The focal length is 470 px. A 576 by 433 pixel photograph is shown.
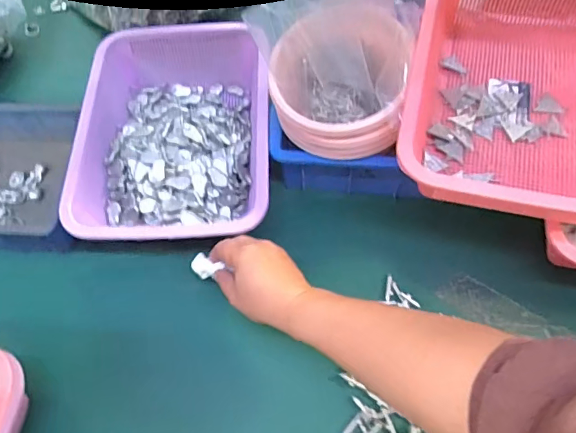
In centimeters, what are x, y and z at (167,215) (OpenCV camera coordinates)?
(-13.5, -0.1, 52.1)

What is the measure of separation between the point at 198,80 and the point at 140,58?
8.3 centimetres

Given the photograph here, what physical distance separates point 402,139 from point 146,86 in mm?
400

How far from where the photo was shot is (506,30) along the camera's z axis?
1.888ft

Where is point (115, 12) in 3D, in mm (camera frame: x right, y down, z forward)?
(-244, -288, 660)

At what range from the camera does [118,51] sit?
0.62 meters

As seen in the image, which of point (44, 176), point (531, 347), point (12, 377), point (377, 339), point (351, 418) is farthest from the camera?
point (44, 176)

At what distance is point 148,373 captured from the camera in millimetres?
472

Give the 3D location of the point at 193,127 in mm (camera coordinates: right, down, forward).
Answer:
(-114, -107, 565)

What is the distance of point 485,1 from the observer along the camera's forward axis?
2.115 ft

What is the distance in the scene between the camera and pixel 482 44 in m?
0.56

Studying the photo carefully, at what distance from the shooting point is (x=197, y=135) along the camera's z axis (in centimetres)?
56.2

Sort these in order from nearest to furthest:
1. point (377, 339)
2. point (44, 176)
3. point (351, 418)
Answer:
point (377, 339) → point (351, 418) → point (44, 176)

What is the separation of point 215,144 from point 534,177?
1.141ft

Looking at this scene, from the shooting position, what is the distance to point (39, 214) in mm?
577

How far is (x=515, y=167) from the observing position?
0.48 m

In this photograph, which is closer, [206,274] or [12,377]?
[12,377]

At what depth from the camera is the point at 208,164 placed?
542 millimetres

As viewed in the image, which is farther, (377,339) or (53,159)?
(53,159)

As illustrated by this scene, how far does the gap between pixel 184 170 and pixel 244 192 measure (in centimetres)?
7.5

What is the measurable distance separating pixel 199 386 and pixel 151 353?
60 millimetres

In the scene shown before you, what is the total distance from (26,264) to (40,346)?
0.10m

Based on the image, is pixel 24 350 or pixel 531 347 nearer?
pixel 531 347
